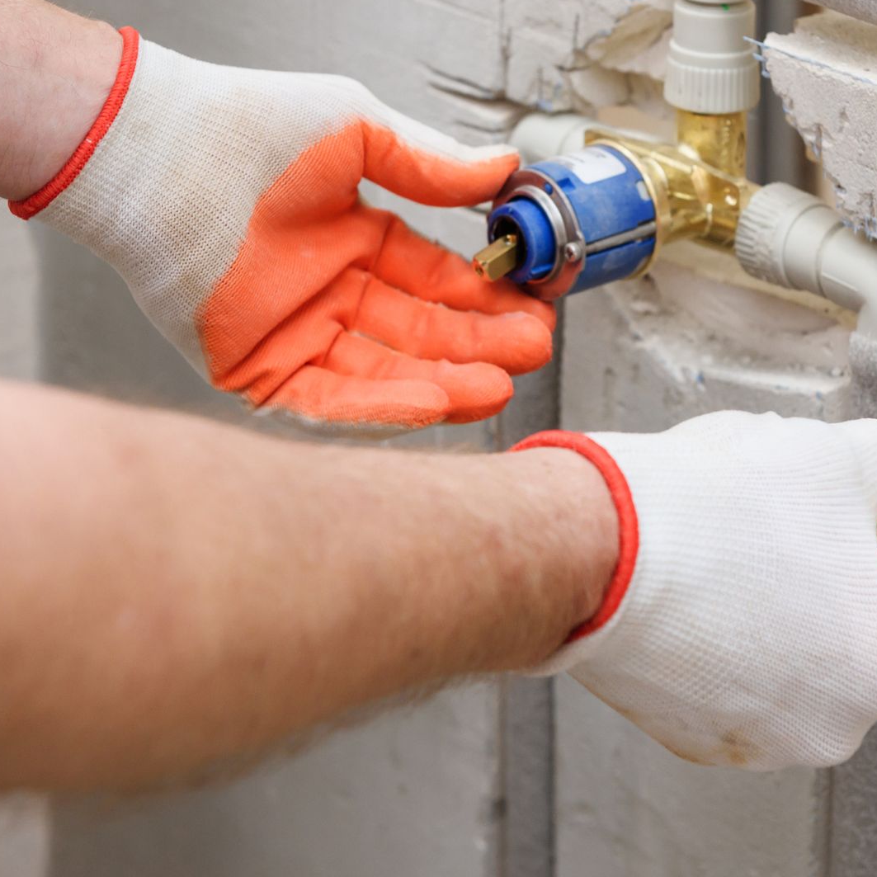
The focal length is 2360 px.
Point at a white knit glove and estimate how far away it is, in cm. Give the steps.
Pixel: (294, 242)
Endpoints: (98, 123), (531, 370)
Span in pixels = sqrt((531 - 98)^2 + (370 - 123)^2) = 498 px
Physical span: about 16.2 cm
Depth = focal length * physical span / span in pixels = 2360 * 16.2 / 498 = 76.8 cm
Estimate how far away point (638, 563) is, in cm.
62.9
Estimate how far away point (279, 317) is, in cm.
77.3
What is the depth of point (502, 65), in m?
0.879
